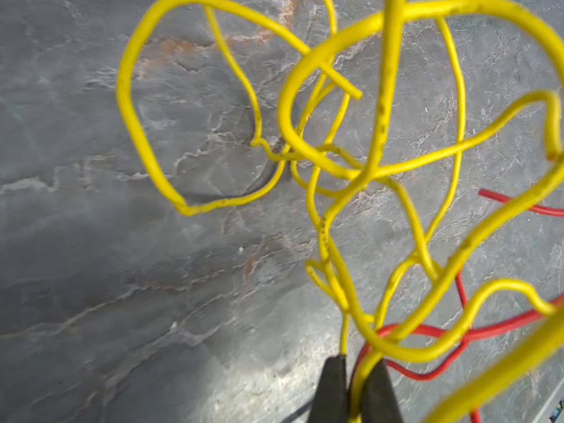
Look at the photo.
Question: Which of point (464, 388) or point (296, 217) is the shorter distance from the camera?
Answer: Point (464, 388).

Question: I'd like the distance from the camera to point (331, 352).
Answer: ~15.9cm.

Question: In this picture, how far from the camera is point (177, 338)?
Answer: ~13.3cm.

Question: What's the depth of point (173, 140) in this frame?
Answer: ~13.9cm.

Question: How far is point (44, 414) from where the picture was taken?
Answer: ~11.7cm.

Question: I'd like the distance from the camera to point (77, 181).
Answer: ~12.6cm.

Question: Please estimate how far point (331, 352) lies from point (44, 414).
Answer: ~10.0cm.

